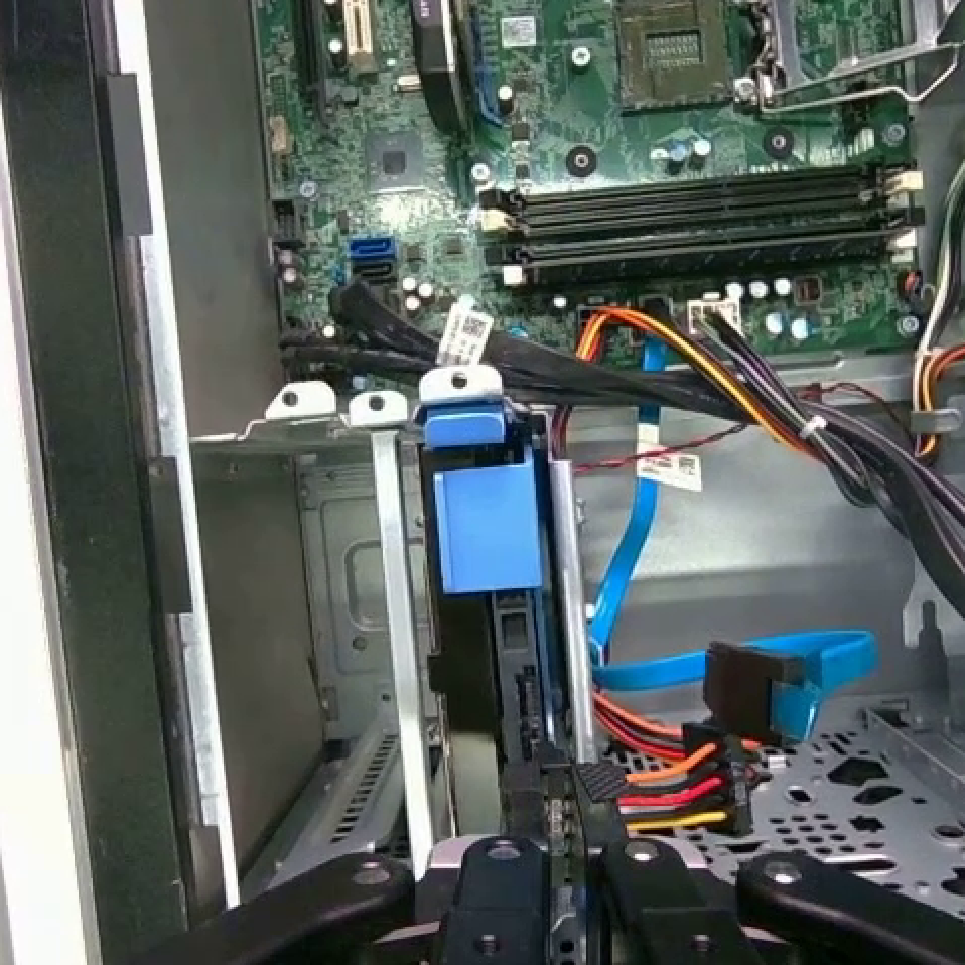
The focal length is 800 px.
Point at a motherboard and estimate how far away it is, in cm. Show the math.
Position in the image: (522, 160)
Edge pixels: (270, 177), (917, 177)
Size in the image = 917 - 270 = 647 px
Actual size ~ 24.0 cm
Distance from the camera = focal length * actual size / size in the image = 800 * 24.0 / 647 = 29.7 cm
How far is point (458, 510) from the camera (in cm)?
17.0
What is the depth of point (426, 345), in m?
0.24
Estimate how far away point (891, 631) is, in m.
0.33
